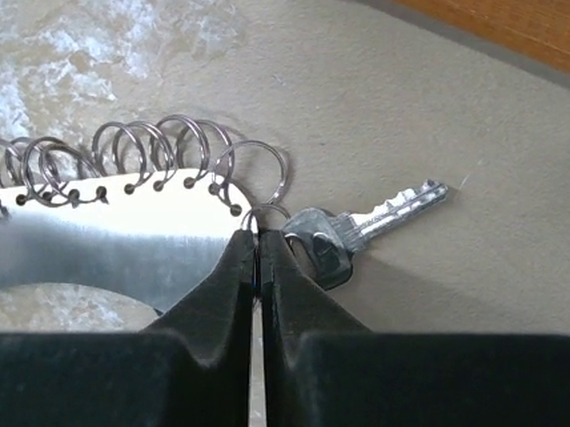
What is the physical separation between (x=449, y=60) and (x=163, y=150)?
0.094 m

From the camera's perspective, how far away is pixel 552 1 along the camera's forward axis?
132 millimetres

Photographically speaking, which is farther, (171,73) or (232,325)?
(171,73)

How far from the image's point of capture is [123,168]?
0.172 meters

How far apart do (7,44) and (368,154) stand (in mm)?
132

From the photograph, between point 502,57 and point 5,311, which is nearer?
point 502,57

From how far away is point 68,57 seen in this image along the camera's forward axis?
0.571 ft

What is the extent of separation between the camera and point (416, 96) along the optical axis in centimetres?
15.8

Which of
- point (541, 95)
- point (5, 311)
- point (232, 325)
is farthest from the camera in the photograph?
point (5, 311)

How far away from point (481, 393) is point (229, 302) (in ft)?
0.208

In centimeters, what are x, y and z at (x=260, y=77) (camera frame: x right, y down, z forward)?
(-0.8, -4.3, 16.5)

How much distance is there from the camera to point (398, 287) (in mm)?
160

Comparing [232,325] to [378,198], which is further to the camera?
[378,198]

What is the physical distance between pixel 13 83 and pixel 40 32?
2.0 centimetres

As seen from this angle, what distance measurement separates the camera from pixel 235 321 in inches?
3.33

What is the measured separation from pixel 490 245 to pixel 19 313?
15.5cm

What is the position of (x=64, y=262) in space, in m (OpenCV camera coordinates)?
(-0.074, 0.017, 0.174)

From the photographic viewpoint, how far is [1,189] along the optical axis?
175 millimetres

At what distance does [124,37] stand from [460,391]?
0.552 ft

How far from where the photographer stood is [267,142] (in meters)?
0.165

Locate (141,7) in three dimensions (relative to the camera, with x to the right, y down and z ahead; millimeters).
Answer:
(-48, -70, 170)

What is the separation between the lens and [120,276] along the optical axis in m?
0.171

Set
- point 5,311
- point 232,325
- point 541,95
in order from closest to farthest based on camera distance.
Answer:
1. point 232,325
2. point 541,95
3. point 5,311
